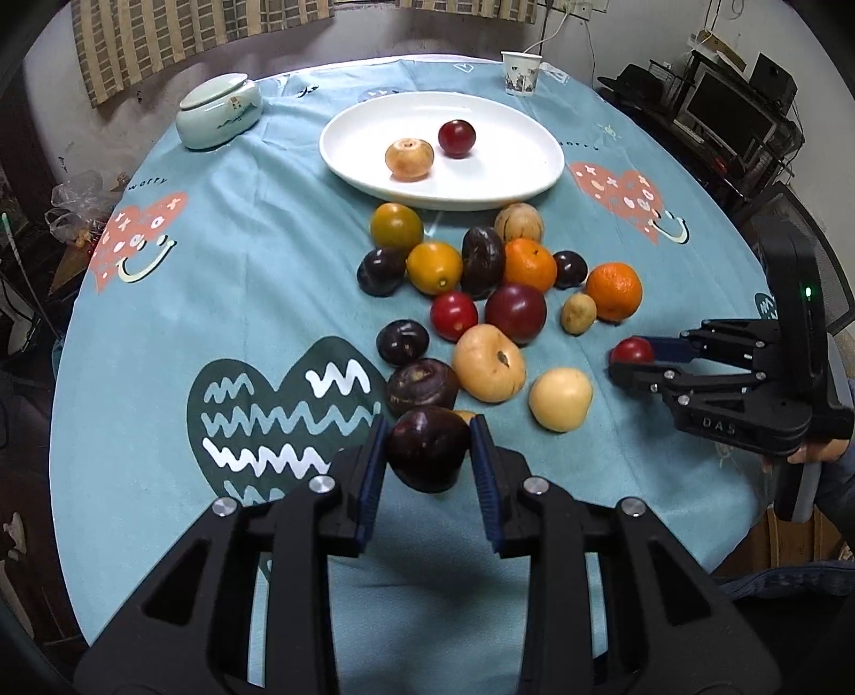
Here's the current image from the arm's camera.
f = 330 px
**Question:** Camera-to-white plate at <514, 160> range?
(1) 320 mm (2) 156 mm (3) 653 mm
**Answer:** (1)

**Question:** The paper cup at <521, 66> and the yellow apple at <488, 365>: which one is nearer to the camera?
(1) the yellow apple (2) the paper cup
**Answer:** (1)

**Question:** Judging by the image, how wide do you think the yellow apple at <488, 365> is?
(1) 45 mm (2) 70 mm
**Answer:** (1)

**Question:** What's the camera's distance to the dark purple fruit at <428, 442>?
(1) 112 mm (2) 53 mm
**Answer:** (1)

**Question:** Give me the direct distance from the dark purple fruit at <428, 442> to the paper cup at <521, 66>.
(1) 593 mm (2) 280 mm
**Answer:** (1)

